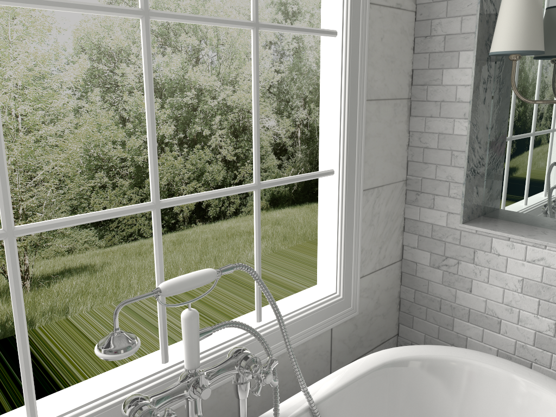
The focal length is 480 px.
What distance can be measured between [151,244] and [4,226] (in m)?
6.22

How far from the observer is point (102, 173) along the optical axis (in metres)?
6.48

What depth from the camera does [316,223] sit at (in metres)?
9.66

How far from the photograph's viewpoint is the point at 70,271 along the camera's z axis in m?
6.39

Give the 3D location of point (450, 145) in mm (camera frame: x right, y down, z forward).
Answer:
(725, -180, 2016)

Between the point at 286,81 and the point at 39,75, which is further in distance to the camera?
the point at 286,81

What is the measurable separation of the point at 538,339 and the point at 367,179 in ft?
2.96

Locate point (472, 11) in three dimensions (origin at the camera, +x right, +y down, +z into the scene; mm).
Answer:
(755, -689, 1872)

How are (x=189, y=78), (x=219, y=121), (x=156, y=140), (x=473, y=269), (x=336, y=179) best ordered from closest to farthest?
1. (x=156, y=140)
2. (x=336, y=179)
3. (x=473, y=269)
4. (x=189, y=78)
5. (x=219, y=121)

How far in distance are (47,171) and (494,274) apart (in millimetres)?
5542

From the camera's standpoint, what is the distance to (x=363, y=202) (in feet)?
6.56

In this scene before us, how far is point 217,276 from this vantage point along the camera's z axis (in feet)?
4.31

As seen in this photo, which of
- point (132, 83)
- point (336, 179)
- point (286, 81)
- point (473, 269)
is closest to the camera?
point (336, 179)

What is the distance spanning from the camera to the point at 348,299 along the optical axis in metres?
2.03

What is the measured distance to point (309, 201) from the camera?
942cm

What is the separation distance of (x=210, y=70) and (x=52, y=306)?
4.02 metres

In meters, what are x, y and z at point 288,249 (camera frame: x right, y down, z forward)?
(0.19, 1.16, 9.11)

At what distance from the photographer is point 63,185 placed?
6.15 meters

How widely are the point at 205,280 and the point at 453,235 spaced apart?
1235mm

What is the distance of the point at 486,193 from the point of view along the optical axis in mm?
2122

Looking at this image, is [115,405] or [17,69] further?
[17,69]

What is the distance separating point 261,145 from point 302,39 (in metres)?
2.08

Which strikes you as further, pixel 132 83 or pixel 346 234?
pixel 132 83
